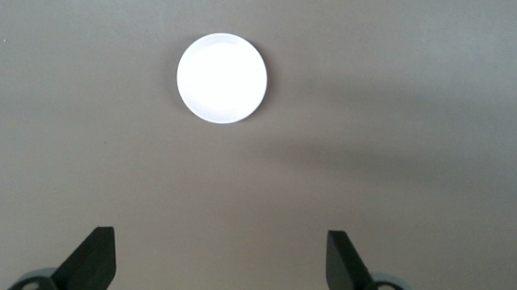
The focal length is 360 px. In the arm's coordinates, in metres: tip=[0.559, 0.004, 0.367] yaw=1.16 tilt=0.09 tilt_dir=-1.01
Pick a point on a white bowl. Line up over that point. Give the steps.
White bowl: pixel (222, 78)
Spot straight below the gripper: (250, 116)
Offset right in the picture ≈ -0.039 m
Offset up in the picture ≈ 0.057 m
Picture right, in the arm's axes = (cos(yaw), sin(yaw)) = (cos(1.16), sin(1.16)) = (0.399, 0.917)
Picture up, in the arm's axes = (-sin(yaw), cos(yaw)) = (-0.917, 0.399)
Move = offset right × picture right + offset up × picture up = -0.039 × (0.399, 0.917) + 0.057 × (-0.917, 0.399) = (-0.068, -0.013) m
Goal = tip + move = (0.559, 0.004) + (-0.068, -0.013) = (0.491, -0.009) m
Distance to move = √((-0.068)² + (-0.013)²) = 0.069 m
Lined up already (within 0.02 m)? 0.069 ≥ 0.02, so no
